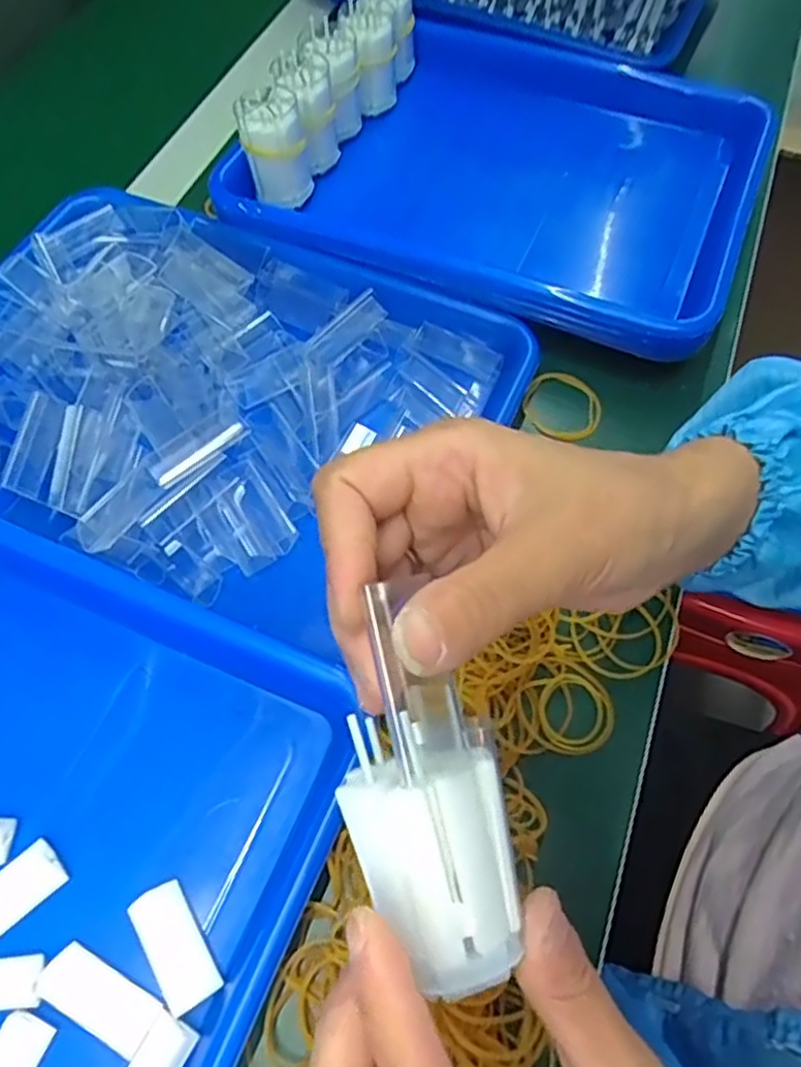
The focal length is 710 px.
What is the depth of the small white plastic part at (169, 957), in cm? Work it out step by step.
Edge pixels: (148, 890), (200, 1004)
Actual size ≈ 5.1 cm
Size in pixels = sqrt((200 - 148)^2 + (1004 - 890)^2) = 125 px
Depth = focal length * actual size / size in pixels = 710 * 5.1 / 125 = 29.0 cm
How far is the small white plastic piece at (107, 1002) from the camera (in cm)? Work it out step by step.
Edge pixels: (47, 963), (146, 1034)
Actual size ≈ 4.8 cm
Size in pixels = sqrt((146 - 47)^2 + (1034 - 963)^2) = 122 px
Depth = focal length * actual size / size in pixels = 710 * 4.8 / 122 = 27.9 cm
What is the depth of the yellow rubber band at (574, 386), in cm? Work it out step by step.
Edge pixels: (521, 407), (602, 407)
Actual size ≈ 4.9 cm
Size in pixels = 602 - 521 = 81 px
Depth = focal length * actual size / size in pixels = 710 * 4.9 / 81 = 43.0 cm
